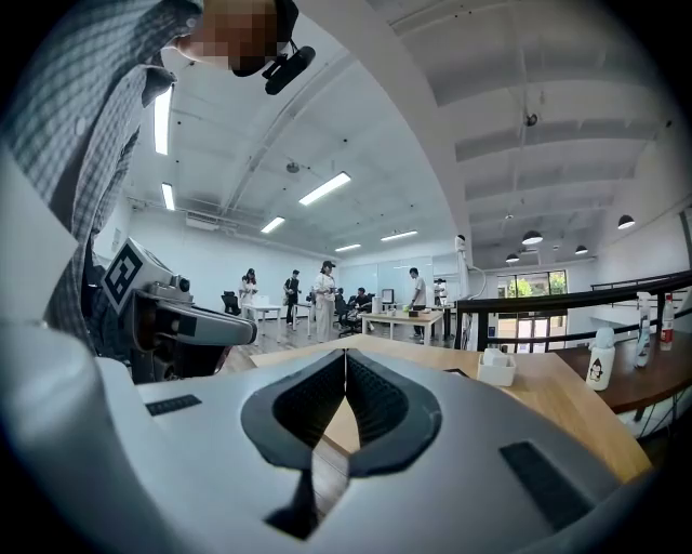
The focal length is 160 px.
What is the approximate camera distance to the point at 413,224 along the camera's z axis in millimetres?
5349

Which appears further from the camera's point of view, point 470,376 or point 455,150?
point 455,150

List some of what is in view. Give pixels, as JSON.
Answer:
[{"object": "holder", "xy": [496, 368]}]

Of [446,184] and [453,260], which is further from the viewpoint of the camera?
[453,260]

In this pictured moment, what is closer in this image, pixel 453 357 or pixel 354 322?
pixel 453 357

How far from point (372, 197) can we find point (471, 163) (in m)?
2.548

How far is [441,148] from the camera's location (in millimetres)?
1021

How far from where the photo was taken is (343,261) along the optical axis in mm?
6488

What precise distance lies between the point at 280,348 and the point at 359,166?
13.073 feet

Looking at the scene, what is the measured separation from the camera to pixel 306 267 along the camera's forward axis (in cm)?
637.0

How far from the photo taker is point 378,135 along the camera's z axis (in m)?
2.296

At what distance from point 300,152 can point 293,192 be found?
4.543 feet

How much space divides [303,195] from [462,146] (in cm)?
381.3

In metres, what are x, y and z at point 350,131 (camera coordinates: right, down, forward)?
(0.066, -2.312, 2.229)

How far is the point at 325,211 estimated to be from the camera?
16.376ft

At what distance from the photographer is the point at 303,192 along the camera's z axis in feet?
12.915

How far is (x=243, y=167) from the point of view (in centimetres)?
265.3

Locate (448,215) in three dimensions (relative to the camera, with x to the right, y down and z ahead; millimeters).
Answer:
(3209, -1747, 4566)
